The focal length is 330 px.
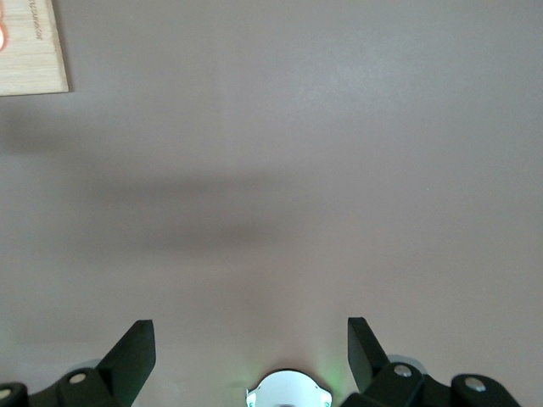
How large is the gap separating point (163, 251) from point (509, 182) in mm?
674

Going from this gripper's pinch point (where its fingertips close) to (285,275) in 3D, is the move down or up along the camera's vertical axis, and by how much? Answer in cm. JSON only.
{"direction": "down", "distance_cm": 8.3}

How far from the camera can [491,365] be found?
687mm

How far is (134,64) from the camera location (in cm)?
58.2

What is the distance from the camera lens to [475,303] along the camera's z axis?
65.5 centimetres

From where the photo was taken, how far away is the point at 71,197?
25.72 inches

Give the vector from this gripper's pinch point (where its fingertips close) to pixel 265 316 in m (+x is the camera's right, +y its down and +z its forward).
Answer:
(-0.005, 0.177, 0.528)

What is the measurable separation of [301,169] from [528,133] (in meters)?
0.401

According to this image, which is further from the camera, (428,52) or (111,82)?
(111,82)

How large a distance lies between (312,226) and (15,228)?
0.614 meters

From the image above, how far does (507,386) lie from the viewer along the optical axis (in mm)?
697

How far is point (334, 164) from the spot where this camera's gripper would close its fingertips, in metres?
0.477

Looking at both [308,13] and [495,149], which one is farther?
[495,149]

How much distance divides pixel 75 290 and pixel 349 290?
0.587m

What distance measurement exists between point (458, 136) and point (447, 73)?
0.365ft

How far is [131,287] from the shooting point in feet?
2.280

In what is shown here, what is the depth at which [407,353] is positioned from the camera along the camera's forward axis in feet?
2.272

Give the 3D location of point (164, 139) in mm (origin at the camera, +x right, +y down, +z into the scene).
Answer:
(-205, -122, 613)

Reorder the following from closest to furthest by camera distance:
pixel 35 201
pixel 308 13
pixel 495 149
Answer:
pixel 308 13 < pixel 495 149 < pixel 35 201

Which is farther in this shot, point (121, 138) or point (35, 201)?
point (35, 201)

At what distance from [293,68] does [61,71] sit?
16.47 inches

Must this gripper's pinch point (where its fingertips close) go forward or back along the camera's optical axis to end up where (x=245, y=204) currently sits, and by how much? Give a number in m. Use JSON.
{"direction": "forward", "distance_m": 0.470}

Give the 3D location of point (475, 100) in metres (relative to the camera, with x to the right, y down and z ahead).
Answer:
(0.349, -0.181, 0.562)

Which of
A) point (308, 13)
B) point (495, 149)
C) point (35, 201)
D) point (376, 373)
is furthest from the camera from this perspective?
point (35, 201)

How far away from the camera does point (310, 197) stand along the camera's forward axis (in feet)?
2.043

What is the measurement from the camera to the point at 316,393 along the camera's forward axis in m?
0.703

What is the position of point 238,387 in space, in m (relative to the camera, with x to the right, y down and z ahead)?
(-0.079, 0.415, 0.742)
